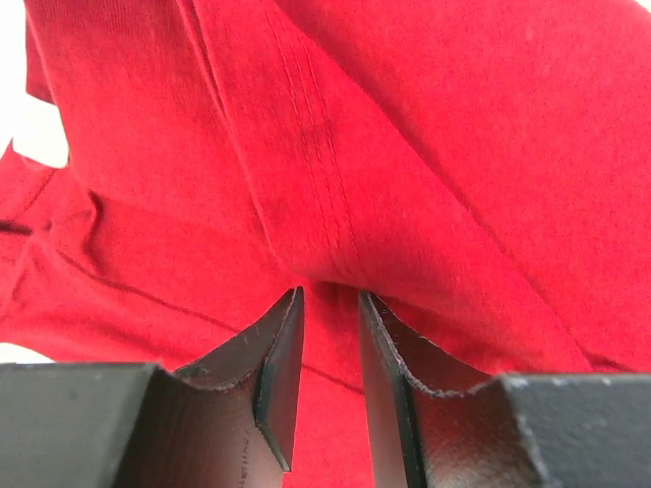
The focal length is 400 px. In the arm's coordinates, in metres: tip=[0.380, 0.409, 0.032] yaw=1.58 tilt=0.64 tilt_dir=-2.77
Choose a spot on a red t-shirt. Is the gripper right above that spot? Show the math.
Red t-shirt: at (407, 122)
Going straight down, the gripper lands at: (337, 287)
Offset right in the picture ≈ 0.025 m
Offset up in the picture ≈ 0.063 m
Picture right, in the arm's axes = (cos(yaw), sin(yaw)) = (cos(1.58), sin(1.58)) = (-0.009, 1.000)
Picture up, in the arm's axes = (-sin(yaw), cos(yaw)) = (-1.000, -0.009)
Move = offset right × picture right + offset up × picture up = 0.025 × (-0.009, 1.000) + 0.063 × (-1.000, -0.009) = (-0.063, 0.024) m
New position = tip + move = (0.380, 0.409) + (-0.063, 0.024) = (0.317, 0.433) m
Length of the move = √((-0.063)² + 0.024²) = 0.067 m
Lined up (within 0.02 m)? 0.067 ≥ 0.02, so no
